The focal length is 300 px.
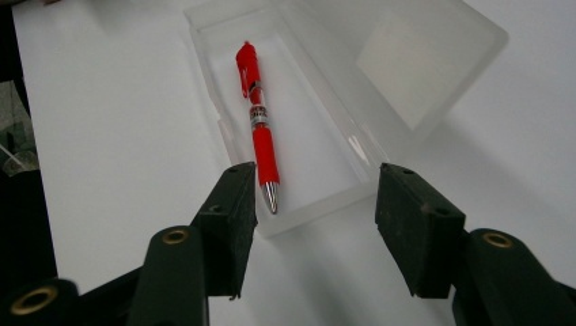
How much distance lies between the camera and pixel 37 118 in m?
0.230

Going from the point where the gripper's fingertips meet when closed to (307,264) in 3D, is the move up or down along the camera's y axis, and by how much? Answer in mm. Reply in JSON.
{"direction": "down", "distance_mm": 44}

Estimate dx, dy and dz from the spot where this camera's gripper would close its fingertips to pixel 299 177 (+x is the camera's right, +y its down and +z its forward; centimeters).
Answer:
(-0.2, 0.2, 6.0)

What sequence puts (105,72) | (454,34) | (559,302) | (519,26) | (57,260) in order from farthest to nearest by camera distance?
(105,72) → (519,26) → (57,260) → (454,34) → (559,302)

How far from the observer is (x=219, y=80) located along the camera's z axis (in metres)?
0.226

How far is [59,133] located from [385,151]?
232 mm

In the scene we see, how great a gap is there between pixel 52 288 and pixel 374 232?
130 mm

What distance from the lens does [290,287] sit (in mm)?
142

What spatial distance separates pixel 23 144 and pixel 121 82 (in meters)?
1.456

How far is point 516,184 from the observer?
0.155 m

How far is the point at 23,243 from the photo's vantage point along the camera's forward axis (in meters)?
0.256

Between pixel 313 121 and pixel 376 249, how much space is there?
0.089 m

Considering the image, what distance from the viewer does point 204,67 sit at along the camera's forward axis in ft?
0.775

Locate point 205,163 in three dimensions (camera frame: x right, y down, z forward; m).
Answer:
(-0.052, 0.001, 0.187)

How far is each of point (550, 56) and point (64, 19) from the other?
43.4 centimetres

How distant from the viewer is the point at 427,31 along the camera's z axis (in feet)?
0.405

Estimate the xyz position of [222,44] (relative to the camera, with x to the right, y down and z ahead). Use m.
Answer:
(-0.056, -0.101, 0.251)

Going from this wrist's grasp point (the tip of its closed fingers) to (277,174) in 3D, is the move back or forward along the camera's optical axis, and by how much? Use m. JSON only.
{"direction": "forward", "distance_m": 0.058}

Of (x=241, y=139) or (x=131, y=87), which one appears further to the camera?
(x=131, y=87)

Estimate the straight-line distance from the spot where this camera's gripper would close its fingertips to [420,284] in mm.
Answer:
52

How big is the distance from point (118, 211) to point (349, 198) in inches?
5.35

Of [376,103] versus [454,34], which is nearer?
[454,34]

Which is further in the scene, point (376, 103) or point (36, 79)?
point (36, 79)

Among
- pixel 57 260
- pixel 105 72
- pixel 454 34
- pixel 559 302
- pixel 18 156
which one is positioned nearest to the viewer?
pixel 559 302

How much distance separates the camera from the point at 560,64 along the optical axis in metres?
0.193

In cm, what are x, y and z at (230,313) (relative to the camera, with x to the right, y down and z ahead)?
(-2.7, 7.1, 13.9)

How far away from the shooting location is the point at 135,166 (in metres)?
0.192
